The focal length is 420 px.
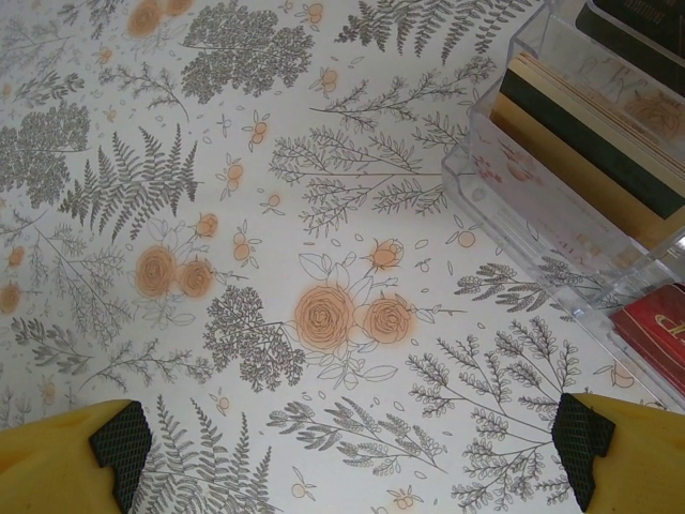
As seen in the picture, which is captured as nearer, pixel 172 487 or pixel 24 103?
pixel 172 487

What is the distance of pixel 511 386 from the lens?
0.22m

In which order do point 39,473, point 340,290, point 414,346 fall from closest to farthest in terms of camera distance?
point 39,473 → point 414,346 → point 340,290

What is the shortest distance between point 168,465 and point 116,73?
336mm

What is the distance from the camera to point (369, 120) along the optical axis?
273 millimetres

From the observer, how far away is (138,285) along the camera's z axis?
12.71 inches

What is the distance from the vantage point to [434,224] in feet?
0.81

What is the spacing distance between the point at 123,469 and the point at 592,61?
0.900 ft

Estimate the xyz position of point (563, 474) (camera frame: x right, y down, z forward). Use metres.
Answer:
(0.106, 0.106, 0.200)

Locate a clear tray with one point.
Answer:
(503, 182)

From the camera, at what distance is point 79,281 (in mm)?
349

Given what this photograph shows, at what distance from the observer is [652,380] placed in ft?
0.64

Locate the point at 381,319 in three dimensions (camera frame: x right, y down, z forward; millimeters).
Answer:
(21, 37, 247)

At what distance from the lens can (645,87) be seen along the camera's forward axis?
0.21 metres

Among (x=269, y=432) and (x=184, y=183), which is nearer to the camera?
(x=269, y=432)

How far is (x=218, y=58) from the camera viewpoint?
0.33 meters

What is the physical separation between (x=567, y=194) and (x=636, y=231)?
3.1 cm

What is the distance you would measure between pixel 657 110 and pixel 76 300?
423 mm
